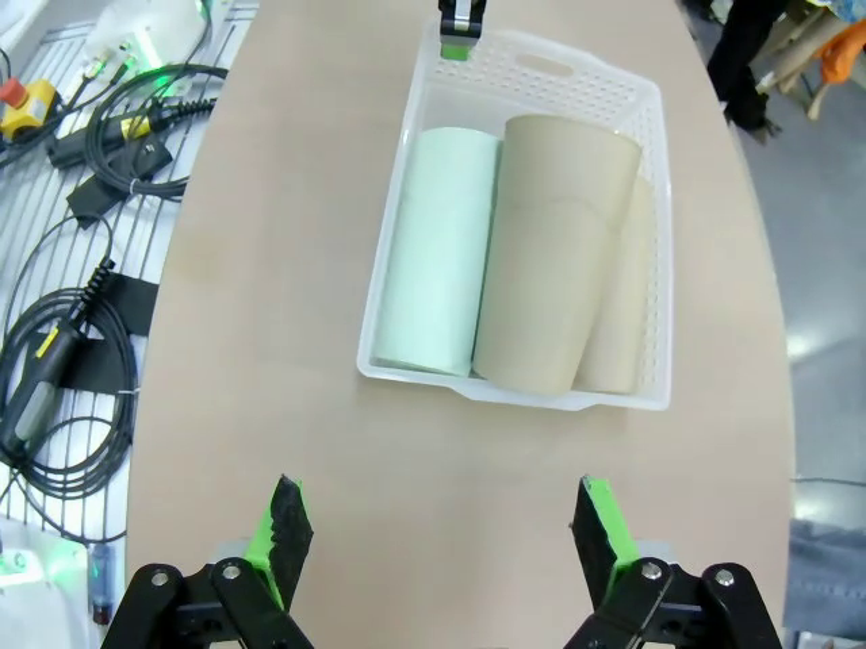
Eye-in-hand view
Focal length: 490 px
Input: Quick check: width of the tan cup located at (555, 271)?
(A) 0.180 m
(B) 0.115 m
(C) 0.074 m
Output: (C)
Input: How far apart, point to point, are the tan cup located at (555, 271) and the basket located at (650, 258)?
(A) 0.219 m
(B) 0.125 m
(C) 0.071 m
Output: (B)
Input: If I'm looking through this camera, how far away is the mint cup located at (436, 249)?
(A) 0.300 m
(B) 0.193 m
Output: (A)
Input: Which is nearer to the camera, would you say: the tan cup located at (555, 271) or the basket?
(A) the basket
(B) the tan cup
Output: (B)
